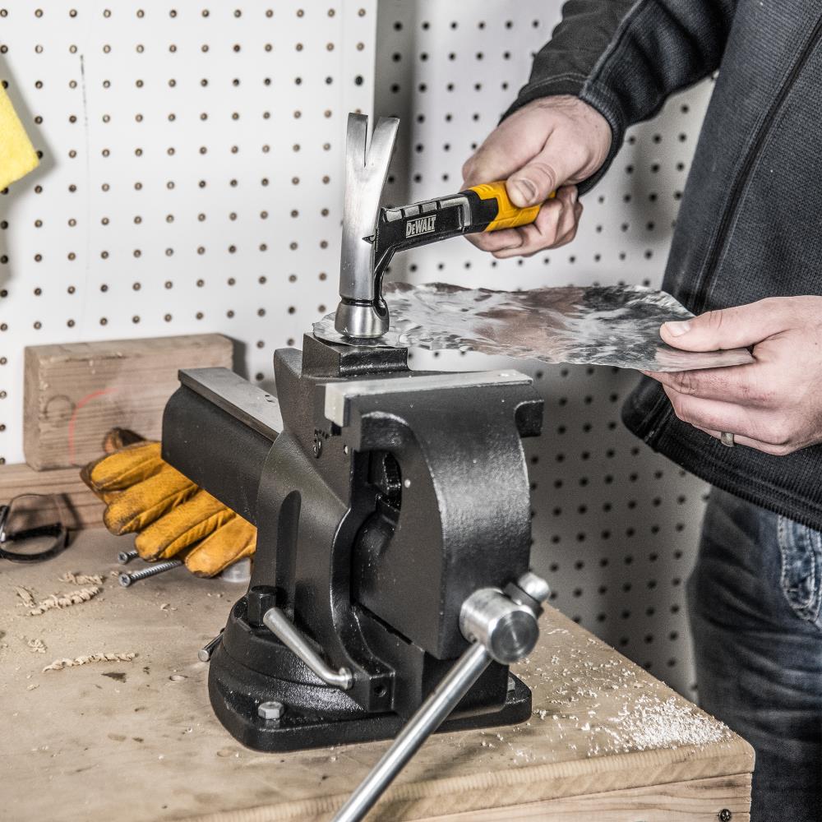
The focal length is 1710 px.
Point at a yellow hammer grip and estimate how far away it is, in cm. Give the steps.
Location: (505, 206)
Opposite edges: (471, 187), (533, 221)
Span in the image = √((533 - 471)² + (221 - 187)²) = 71 px
True span ≈ 5.8 cm
Distance from the camera = focal length · true span / span in the image = 1710 · 5.8 / 71 = 139.7 cm
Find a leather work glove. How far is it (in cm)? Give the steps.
Location: (165, 508)
Opposite edges: (94, 460), (239, 559)
Span in the image = √((239 - 94)² + (559 - 460)²) = 176 px
True span ≈ 14.5 cm
Distance from the camera = focal length · true span / span in the image = 1710 · 14.5 / 176 = 140.9 cm
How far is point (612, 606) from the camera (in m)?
1.913
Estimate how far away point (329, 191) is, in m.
1.592
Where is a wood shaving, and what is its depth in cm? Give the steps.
Location: (89, 660)
Opposite edges: (43, 669), (136, 654)
Span in the image = √((136 - 43)² + (669 - 654)²) = 94 px
True span ≈ 6.8 cm
Distance from the camera = focal length · true span / span in the image = 1710 · 6.8 / 94 = 123.7 cm
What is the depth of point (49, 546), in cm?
143.8
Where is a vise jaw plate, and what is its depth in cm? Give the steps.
Location: (411, 385)
Opposite edges: (325, 399), (529, 377)
Span in the image = √((529 - 325)² + (399 - 377)²) = 205 px
True span ≈ 12.8 cm
Distance from the camera = focal length · true span / span in the image = 1710 · 12.8 / 205 = 106.8 cm
